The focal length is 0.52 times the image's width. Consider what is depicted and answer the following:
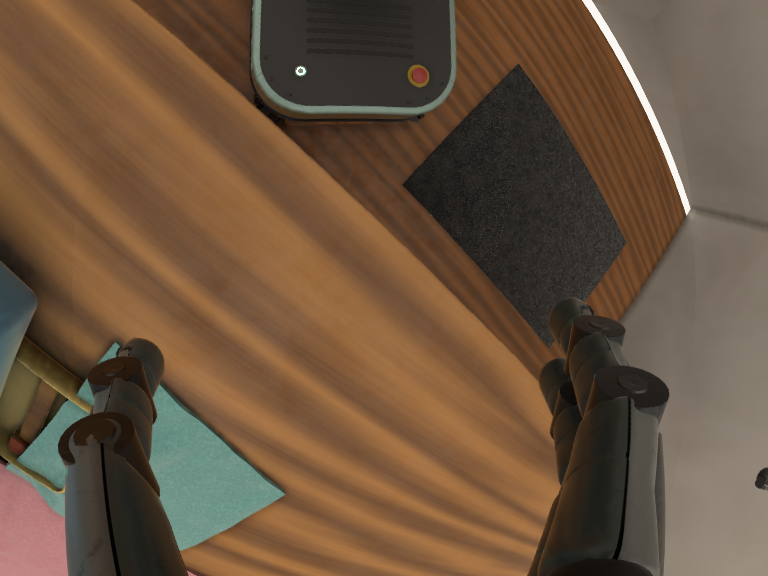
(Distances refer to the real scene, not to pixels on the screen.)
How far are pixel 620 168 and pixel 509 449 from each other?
1.333 meters

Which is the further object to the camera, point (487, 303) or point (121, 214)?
point (487, 303)

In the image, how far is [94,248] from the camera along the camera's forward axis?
21.6 cm

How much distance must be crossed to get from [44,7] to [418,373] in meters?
0.410

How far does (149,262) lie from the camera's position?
0.232 m

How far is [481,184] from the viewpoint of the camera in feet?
3.649

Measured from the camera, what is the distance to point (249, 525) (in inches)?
12.65

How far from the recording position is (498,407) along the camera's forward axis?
37.2cm

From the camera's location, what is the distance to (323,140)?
94.0 cm

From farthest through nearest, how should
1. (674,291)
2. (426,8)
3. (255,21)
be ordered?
(674,291) → (426,8) → (255,21)

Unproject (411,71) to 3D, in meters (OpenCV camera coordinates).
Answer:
(0.055, -0.434, 0.713)

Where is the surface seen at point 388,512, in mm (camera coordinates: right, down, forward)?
(5, 236, 371)

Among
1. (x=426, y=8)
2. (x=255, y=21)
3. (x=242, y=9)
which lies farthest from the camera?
(x=242, y=9)

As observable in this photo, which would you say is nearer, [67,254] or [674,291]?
[67,254]

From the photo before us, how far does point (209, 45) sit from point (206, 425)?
90.2cm

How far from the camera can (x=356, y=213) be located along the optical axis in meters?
0.270

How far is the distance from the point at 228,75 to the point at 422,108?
48.3cm

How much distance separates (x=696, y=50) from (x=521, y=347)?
1.252 m

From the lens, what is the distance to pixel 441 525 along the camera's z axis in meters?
0.408

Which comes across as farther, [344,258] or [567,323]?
[344,258]

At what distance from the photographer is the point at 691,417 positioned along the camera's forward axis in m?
1.042

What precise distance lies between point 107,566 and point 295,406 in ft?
0.878

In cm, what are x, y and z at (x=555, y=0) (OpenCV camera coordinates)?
(57.8, -97.0, 100.4)
